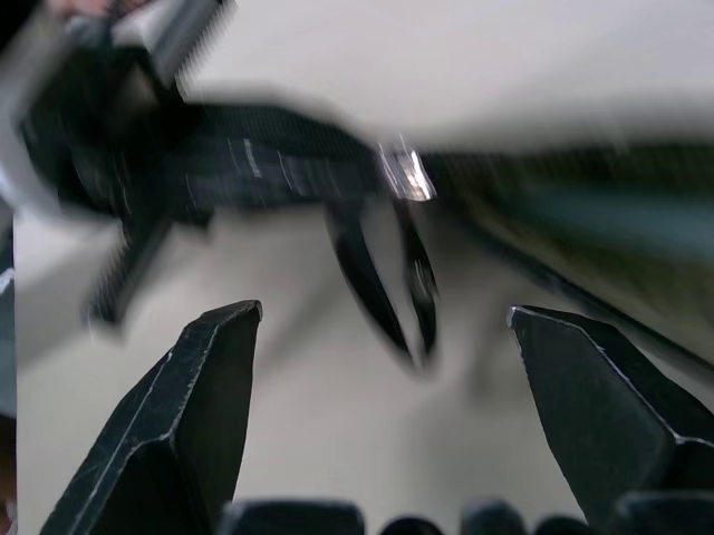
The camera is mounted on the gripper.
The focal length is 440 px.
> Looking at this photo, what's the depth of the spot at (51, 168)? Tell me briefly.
12.4cm or so.
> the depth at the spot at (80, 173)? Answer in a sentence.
It's roughly 12.5cm from the lens.
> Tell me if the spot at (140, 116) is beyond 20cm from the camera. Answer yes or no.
no
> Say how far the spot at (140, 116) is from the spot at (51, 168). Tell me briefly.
About 2.9cm.
